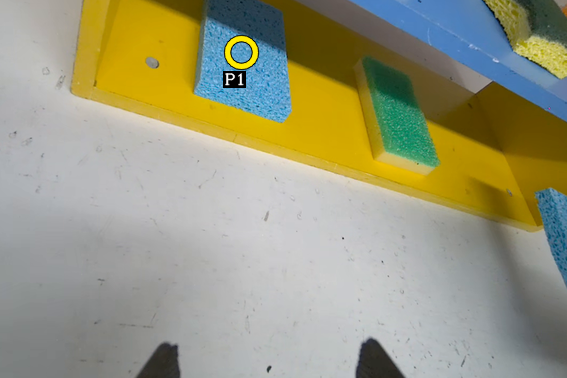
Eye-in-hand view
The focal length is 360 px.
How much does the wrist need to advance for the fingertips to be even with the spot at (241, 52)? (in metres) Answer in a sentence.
The forward distance from the fingertips along the tool axis to the spot at (241, 52) is 0.229 m.

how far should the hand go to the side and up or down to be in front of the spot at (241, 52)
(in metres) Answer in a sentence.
For the TCP to aim directly at the spot at (241, 52), the required in-plane correction is 0.017 m to the left and 0.024 m up.

